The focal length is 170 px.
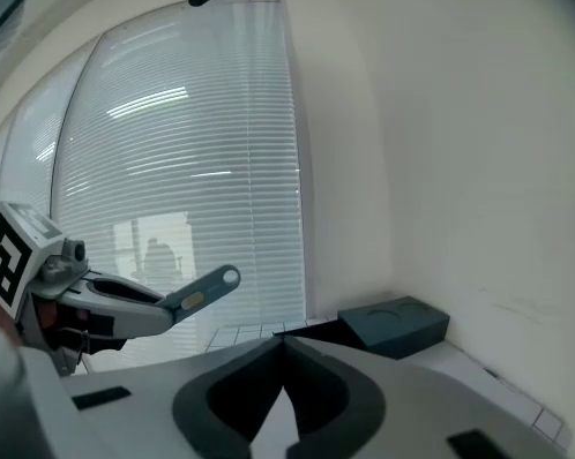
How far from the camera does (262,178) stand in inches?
20.58

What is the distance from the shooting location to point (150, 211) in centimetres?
47.2

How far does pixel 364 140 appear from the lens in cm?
53.1

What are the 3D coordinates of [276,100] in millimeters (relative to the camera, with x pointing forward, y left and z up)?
(520, 34, 426)

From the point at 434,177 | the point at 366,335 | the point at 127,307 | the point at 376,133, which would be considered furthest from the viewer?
the point at 376,133

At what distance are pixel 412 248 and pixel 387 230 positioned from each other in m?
0.11

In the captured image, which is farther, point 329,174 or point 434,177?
point 329,174

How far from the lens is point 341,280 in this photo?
0.51m

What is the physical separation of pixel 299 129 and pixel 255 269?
0.45 m

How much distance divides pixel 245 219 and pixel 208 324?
1.193 feet

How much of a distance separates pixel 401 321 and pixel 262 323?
40.2 centimetres

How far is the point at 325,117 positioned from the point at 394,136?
0.738 feet

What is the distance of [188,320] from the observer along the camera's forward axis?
0.48 meters

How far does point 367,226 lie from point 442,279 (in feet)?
0.86

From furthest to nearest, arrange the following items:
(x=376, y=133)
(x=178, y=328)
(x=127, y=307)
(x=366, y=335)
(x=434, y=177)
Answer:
(x=376, y=133)
(x=178, y=328)
(x=434, y=177)
(x=366, y=335)
(x=127, y=307)

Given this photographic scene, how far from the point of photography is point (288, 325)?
455 millimetres

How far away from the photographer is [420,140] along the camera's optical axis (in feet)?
1.24

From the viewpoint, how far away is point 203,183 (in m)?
0.50

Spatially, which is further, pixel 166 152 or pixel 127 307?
pixel 166 152

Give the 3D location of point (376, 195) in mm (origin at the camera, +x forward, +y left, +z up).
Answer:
(530, -286, 114)

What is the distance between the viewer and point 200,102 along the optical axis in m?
0.49

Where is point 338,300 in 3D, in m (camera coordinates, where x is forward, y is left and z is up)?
(0.505, -0.163, -0.220)
